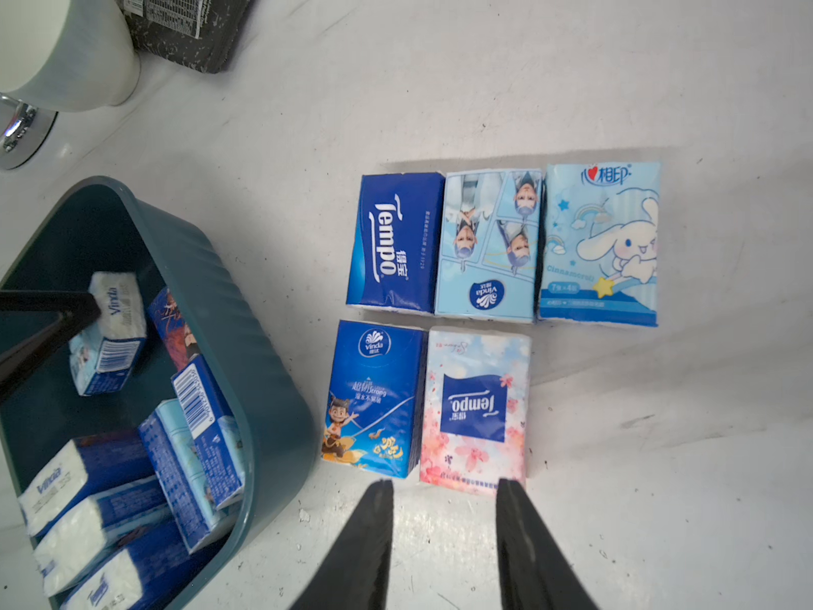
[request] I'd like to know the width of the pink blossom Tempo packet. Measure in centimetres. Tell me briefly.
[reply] Just about 5 cm.
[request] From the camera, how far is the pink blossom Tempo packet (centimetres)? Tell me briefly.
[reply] 17 cm, roughly.
